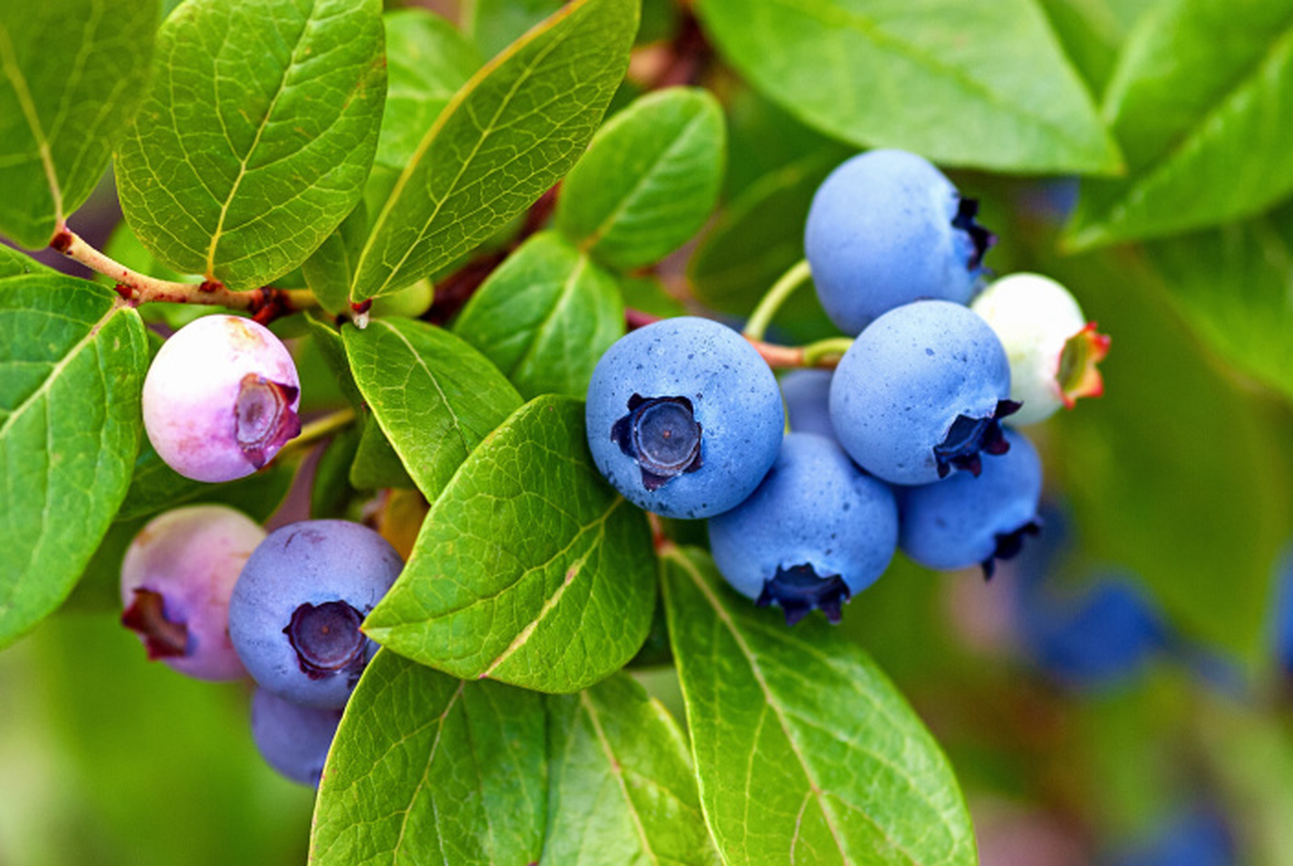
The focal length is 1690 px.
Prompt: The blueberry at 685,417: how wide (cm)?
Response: 1.5 cm

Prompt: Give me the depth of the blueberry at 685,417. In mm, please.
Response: 124 mm

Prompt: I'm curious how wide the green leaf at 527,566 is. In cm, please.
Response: 1.8 cm

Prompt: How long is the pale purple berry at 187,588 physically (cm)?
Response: 1.4 cm

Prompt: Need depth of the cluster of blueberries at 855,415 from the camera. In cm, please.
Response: 12.8 cm

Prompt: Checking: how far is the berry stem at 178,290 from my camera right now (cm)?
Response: 12.3 cm

